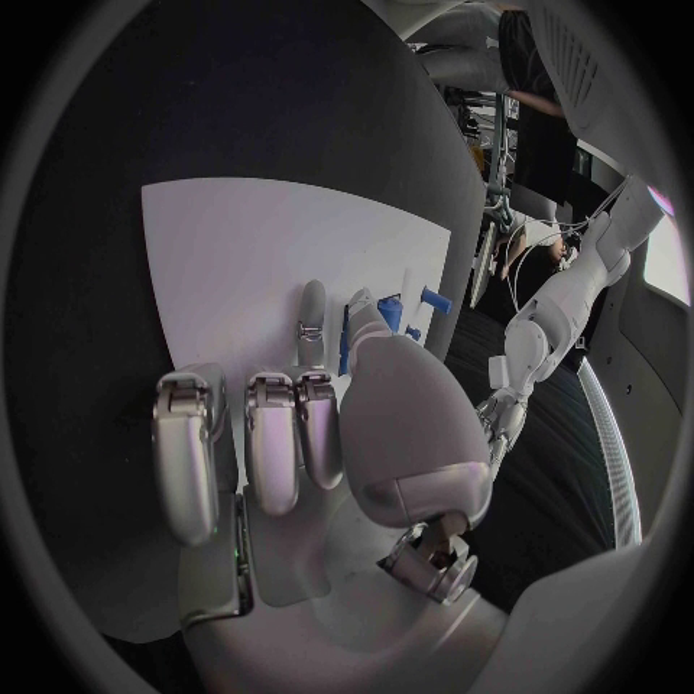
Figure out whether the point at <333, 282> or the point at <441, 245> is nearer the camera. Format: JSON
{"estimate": "point at <333, 282>"}

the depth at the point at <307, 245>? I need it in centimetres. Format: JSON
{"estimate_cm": 11.6}

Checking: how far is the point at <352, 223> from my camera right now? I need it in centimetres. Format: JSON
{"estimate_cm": 13.5}

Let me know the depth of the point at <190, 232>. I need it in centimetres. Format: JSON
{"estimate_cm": 6.6}

